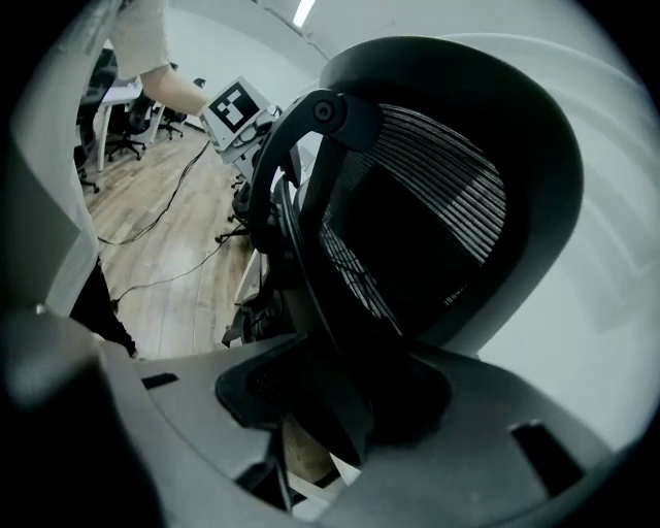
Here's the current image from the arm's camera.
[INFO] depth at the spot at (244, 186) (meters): 1.06
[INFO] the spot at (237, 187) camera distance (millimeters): 1871
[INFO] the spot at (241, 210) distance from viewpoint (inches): 40
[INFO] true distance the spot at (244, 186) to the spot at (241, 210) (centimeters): 22
